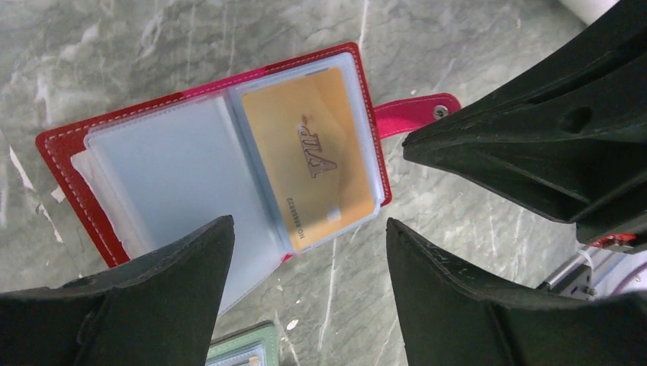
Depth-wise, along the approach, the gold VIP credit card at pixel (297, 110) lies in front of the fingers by 5.1 cm.
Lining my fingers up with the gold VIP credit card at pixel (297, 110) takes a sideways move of 0.7 cm to the left.
